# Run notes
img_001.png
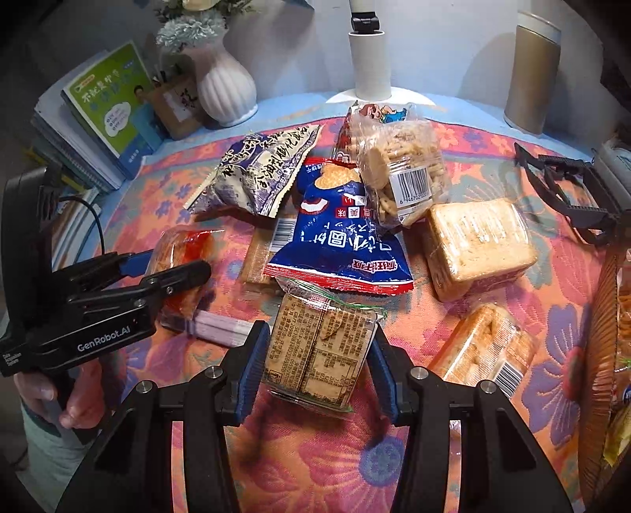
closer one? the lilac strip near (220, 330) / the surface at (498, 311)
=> The surface at (498, 311)
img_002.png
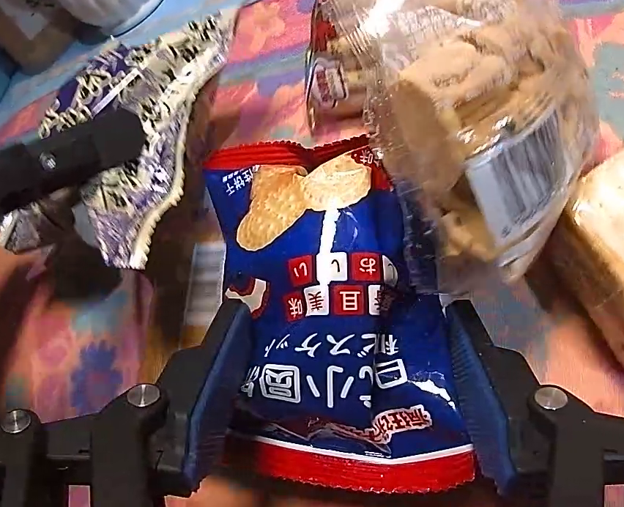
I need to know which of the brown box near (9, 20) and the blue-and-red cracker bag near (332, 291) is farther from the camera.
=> The brown box
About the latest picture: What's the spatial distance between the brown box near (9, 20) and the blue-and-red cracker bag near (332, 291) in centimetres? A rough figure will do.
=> 42 centimetres
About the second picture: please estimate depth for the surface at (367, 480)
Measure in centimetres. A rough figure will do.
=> 10 centimetres
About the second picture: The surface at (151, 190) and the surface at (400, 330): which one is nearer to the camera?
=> The surface at (400, 330)
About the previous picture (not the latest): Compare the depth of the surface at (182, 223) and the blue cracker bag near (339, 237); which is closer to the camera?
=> The blue cracker bag near (339, 237)
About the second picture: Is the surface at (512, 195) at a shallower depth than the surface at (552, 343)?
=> Yes
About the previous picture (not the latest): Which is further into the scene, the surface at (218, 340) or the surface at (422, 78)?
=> The surface at (422, 78)
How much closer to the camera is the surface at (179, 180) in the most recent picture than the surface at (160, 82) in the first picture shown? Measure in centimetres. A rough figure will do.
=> 14 centimetres
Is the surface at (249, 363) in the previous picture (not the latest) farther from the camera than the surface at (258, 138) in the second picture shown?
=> No
